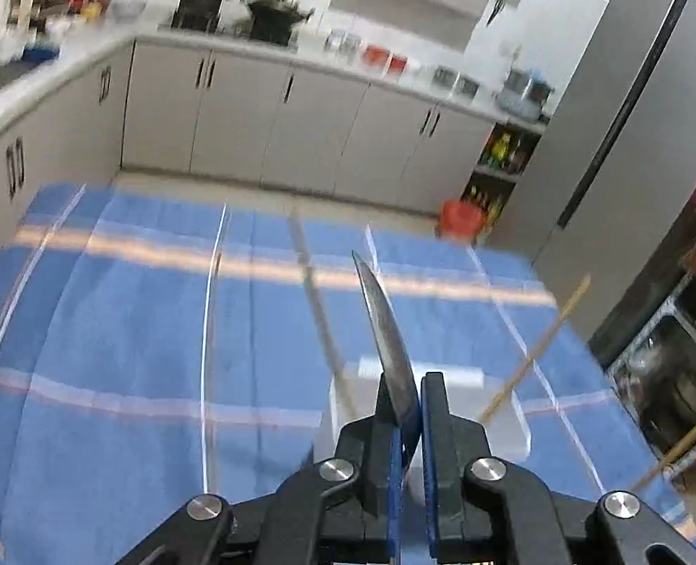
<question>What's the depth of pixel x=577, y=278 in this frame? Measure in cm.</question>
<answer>162.1</answer>
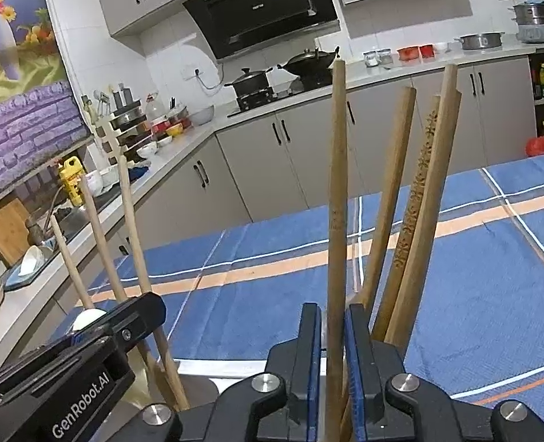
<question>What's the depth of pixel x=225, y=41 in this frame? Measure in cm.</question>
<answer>221.2</answer>
